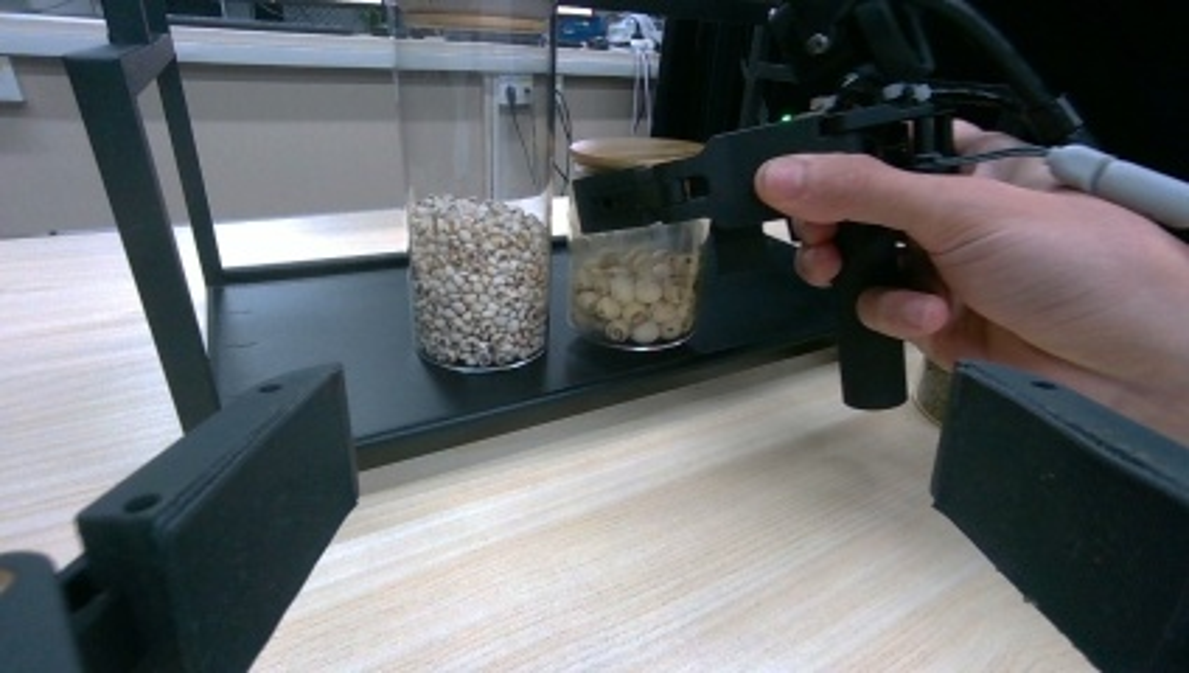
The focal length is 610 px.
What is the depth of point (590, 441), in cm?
25.5
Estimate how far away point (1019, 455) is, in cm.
7.9
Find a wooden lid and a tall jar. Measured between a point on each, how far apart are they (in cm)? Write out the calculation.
Wooden lid: at (601, 152), depth ≈ 29.1 cm
Tall jar: at (472, 71), depth ≈ 22.7 cm
Difference across the image ≈ 5.0 cm
Depth difference = 29.1 - 22.7 = 6.4 cm
Distance = sqrt(difference across the image^2 + depth difference^2) = sqrt(5.0^2 + 6.4^2) = 8.1 cm
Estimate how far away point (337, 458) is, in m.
0.085
